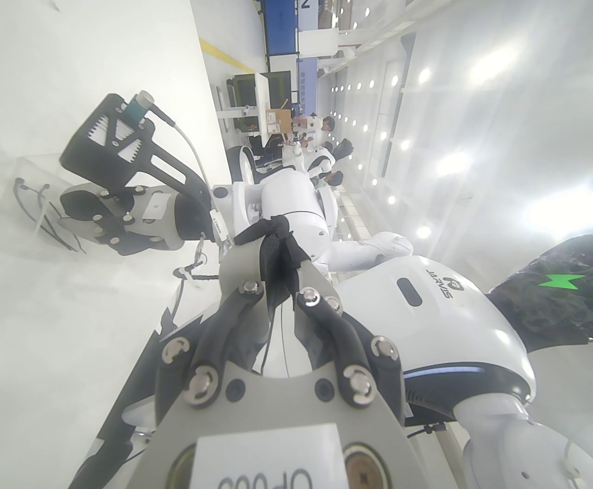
Looking at this photo, what's the depth of the blue panel at (278,22)?
[a] 10.71 m
[b] 2.72 m
[c] 6.78 m
[d] 4.30 m
d
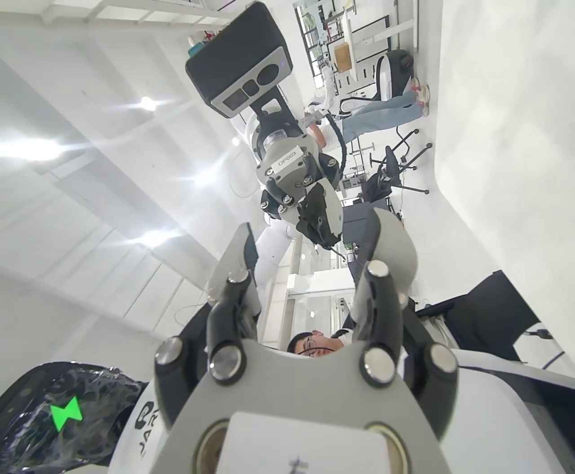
Looking at this photo, what's the depth of the spot at pixel (138,133)?
[a] 1.31 m
[b] 2.73 m
[c] 1.89 m
[d] 3.93 m
d
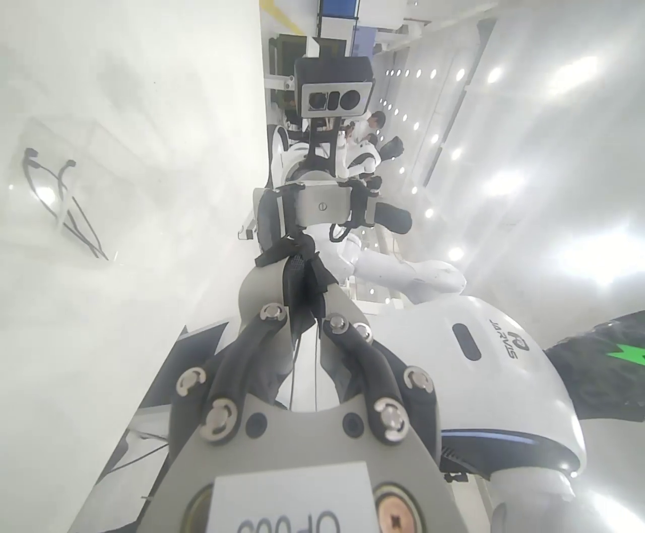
Looking at this photo, what's the depth of the spot at pixel (129,74)?
[a] 0.45 m
[b] 0.22 m
b
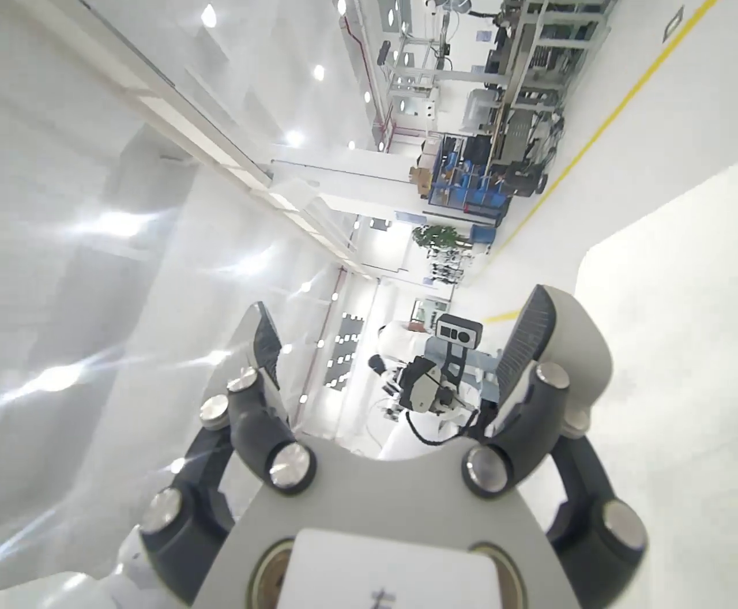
Looking at this photo, what's the depth of the spot at pixel (579,372)?
[a] 0.02 m
[b] 0.04 m
[c] 0.08 m
c
